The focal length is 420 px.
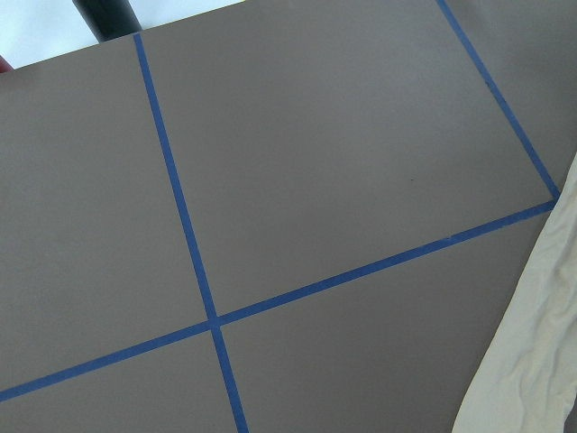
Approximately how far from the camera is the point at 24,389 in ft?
1.378

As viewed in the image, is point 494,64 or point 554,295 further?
point 494,64

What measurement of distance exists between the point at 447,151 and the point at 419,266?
0.143 metres

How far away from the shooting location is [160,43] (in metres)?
0.552

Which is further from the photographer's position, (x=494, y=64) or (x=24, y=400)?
(x=494, y=64)

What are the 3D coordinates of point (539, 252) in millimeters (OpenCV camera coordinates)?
(264, 35, 441)

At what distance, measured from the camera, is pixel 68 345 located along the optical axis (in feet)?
1.419

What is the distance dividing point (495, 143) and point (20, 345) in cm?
56.6

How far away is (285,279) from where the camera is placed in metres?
0.446

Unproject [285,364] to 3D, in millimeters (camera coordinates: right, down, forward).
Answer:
(-4, 145, 418)

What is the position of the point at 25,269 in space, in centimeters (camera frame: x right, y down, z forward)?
(-29.0, 5.5, 46.0)

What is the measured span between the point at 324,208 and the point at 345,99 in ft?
0.476

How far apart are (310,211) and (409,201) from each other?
11.1cm

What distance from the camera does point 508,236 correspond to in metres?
0.452

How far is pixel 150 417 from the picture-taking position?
40.7cm

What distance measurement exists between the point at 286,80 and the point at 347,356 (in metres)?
0.335

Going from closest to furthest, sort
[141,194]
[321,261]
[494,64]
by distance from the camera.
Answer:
[321,261] < [141,194] < [494,64]

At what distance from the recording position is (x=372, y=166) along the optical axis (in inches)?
19.05

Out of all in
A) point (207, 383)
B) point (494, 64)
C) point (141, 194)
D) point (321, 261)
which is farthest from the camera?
point (494, 64)

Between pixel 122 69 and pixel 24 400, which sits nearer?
pixel 24 400

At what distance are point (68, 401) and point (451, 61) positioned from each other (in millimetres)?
578

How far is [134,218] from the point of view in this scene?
475mm

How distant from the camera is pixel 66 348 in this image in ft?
1.416
